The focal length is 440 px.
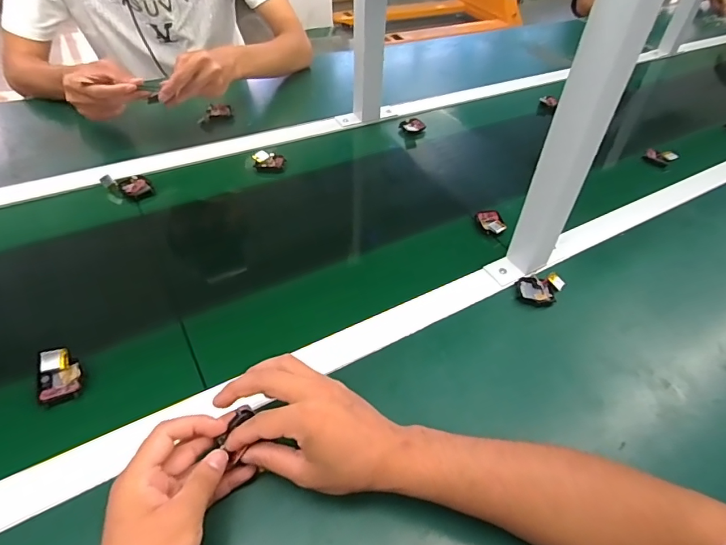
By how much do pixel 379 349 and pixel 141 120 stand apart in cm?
78.0

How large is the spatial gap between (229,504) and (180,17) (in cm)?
87.4

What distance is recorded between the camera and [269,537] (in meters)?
0.369

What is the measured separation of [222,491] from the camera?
380mm

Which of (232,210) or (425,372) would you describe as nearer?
(425,372)

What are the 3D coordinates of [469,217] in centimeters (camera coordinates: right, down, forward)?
(16.0, -8.2, 64.5)

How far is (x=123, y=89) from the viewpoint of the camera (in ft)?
2.193

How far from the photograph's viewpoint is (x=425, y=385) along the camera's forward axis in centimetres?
46.1

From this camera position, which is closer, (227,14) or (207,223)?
(227,14)

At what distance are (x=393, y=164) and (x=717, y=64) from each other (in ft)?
6.353

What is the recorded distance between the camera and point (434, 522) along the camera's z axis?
14.95 inches

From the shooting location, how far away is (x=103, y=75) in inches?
27.19

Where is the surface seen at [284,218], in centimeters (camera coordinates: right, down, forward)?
(-19.0, -13.5, 110.6)

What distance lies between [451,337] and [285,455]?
224mm

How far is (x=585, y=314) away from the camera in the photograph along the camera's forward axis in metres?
0.520

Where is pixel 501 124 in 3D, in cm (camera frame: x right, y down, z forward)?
(24.8, -26.4, 75.6)

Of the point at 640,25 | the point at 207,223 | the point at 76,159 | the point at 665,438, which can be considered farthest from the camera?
the point at 207,223

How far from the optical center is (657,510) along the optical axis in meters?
0.303

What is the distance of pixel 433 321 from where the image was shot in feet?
1.687

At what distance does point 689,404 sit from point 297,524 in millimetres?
397

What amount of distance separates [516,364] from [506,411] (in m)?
0.056

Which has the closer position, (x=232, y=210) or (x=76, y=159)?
(x=76, y=159)

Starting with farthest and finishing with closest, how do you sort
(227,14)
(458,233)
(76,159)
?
(227,14) → (76,159) → (458,233)
